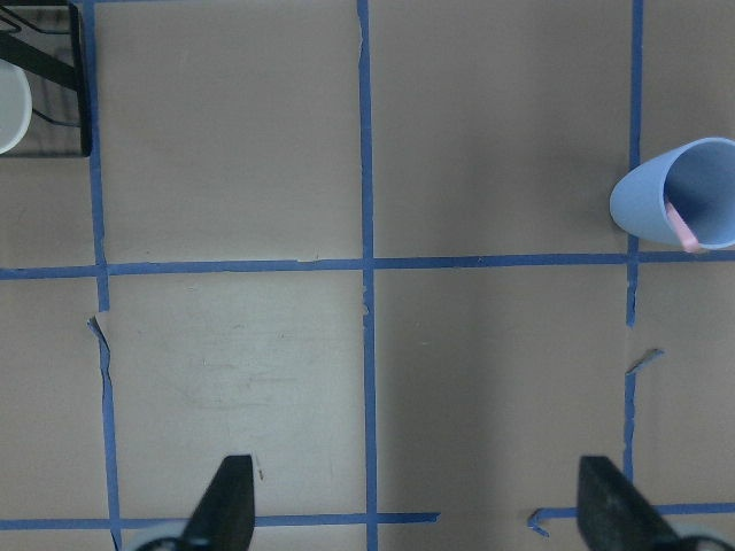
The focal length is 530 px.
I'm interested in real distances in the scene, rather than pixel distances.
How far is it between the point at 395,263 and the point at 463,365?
113 millimetres

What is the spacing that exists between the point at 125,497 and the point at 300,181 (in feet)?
1.099

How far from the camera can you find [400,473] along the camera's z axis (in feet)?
1.628

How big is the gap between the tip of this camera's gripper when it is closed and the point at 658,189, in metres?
0.314

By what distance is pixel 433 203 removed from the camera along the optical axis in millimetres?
480

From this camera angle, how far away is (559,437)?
1.625ft

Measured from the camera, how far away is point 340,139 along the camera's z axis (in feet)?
1.559

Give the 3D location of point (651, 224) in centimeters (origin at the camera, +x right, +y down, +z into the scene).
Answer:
(21.3, -4.0, 40.3)

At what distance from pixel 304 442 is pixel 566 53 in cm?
42.3

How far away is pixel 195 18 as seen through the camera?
46.7 centimetres

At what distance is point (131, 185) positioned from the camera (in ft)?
1.562

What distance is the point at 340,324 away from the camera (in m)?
0.486

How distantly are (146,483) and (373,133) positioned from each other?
384mm

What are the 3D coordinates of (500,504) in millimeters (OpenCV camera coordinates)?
(121, 213, 499)

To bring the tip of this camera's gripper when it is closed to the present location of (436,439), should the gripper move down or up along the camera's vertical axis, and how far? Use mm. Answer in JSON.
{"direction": "down", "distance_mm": 92}

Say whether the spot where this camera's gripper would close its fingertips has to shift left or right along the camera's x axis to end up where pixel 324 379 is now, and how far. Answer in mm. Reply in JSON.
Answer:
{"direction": "left", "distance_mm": 55}

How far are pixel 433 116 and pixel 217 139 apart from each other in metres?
0.193

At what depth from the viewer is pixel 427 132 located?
1.560ft

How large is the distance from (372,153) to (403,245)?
0.087 m

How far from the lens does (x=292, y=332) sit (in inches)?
19.15

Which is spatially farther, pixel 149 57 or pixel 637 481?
pixel 637 481

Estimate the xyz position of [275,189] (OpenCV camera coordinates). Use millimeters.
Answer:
(-86, -79, 478)

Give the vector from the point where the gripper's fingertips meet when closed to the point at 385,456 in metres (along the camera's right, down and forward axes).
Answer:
(0.001, 0.109, 0.335)
